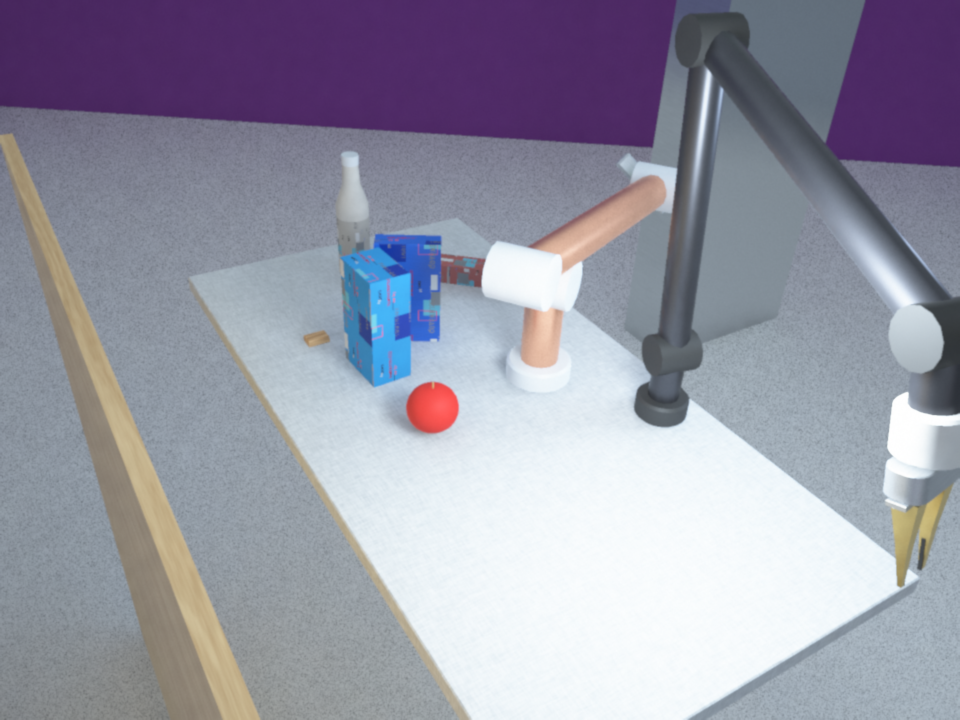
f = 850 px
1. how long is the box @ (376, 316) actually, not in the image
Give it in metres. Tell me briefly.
0.21 meters or so.
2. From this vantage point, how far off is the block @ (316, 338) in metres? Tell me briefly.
Looks like 1.41 meters.
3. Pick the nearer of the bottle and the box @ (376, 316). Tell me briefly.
The box, by the look of it.
